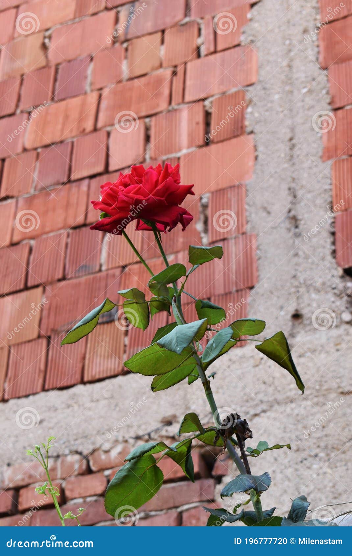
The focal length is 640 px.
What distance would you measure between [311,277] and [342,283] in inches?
4.0

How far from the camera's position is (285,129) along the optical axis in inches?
86.4

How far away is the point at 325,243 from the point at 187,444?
1.10 meters

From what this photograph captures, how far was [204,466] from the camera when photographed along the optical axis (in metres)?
1.81

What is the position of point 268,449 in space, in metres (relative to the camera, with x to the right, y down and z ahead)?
(0.15, 0.27, 1.00)

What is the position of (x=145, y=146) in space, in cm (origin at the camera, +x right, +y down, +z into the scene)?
(-12, -49, 240)

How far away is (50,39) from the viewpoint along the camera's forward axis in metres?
2.87

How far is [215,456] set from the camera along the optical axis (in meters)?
1.83

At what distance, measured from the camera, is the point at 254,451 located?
100cm

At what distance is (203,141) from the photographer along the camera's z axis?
2305 mm

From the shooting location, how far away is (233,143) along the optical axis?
7.36 feet

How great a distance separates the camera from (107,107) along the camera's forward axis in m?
2.55

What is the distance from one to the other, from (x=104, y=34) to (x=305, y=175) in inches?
46.8

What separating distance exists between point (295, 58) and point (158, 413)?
135cm

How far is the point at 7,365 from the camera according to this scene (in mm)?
2240

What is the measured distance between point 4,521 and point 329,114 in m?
1.67

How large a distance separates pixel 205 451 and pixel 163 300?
913 mm

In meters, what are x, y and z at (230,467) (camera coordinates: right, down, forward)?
(0.15, 0.53, 1.79)
